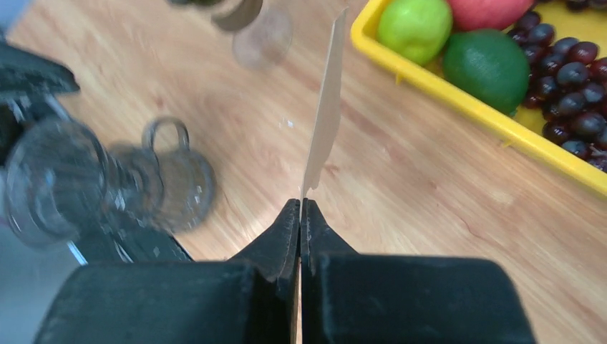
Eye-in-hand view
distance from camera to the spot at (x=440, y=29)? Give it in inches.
The spot at (x=440, y=29) sits about 11.0 in away.
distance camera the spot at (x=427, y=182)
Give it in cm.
32.8 cm, roughly.
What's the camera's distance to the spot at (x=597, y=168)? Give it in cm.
Close to 23.7 cm.
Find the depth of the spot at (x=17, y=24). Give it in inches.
Estimated at 20.9 in.
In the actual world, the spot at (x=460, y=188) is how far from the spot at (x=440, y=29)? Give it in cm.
About 15.8 cm.
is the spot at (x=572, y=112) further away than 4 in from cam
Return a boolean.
True
